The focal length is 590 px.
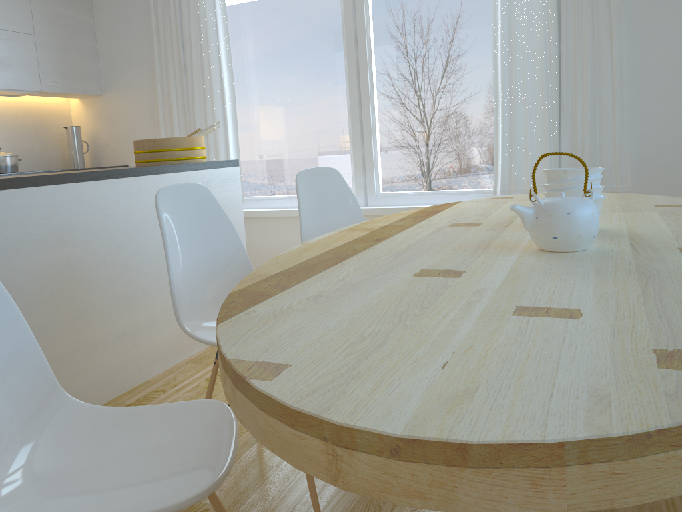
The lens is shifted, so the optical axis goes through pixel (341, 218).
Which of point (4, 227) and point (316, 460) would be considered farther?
point (4, 227)

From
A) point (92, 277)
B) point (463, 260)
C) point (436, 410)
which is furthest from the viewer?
point (92, 277)

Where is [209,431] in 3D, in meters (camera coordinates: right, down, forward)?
(-0.25, 0.40, 1.11)

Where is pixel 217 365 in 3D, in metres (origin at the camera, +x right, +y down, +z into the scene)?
(-0.36, 0.43, 1.72)

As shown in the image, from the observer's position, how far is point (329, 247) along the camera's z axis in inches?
59.2

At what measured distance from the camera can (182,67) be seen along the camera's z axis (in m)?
4.54

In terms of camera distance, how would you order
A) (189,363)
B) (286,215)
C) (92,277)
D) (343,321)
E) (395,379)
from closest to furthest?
1. (395,379)
2. (343,321)
3. (92,277)
4. (189,363)
5. (286,215)

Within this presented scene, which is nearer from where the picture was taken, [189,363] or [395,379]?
[395,379]

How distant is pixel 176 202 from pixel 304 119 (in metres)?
2.68

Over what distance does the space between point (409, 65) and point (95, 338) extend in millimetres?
2658

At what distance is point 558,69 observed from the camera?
346 cm

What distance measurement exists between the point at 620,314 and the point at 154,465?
0.80 meters

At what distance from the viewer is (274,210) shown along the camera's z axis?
14.5 ft

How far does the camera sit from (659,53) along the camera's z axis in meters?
3.33

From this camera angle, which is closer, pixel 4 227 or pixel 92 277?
pixel 4 227

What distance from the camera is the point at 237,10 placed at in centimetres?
448

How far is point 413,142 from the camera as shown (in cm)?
406

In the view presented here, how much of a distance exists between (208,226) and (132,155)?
3.39 meters

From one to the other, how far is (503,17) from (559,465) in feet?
11.4

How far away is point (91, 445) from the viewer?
111cm

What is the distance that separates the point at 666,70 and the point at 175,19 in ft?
11.2

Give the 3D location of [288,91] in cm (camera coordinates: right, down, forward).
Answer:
(-39, -95, 440)

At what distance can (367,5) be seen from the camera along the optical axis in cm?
405
